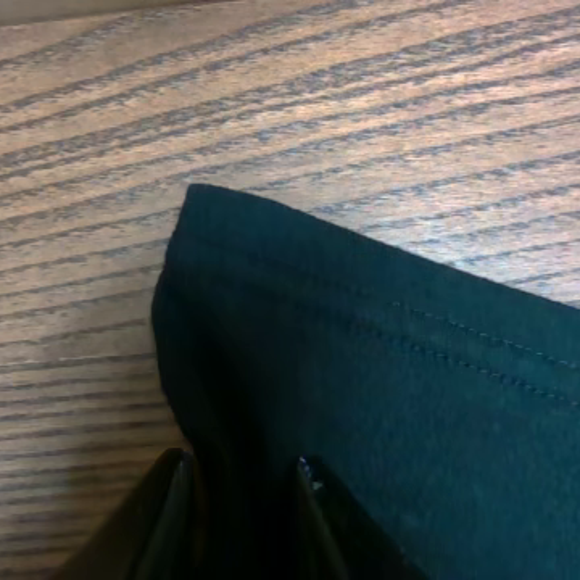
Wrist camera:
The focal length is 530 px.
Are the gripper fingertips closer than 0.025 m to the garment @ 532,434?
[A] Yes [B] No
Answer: B
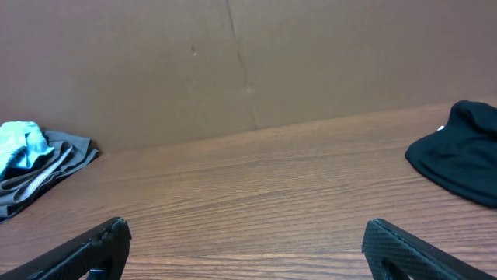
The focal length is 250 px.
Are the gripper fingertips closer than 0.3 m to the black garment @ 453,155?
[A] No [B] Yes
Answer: A
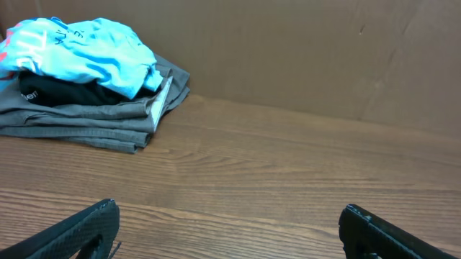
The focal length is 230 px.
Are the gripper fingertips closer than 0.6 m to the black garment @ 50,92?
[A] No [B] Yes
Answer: B
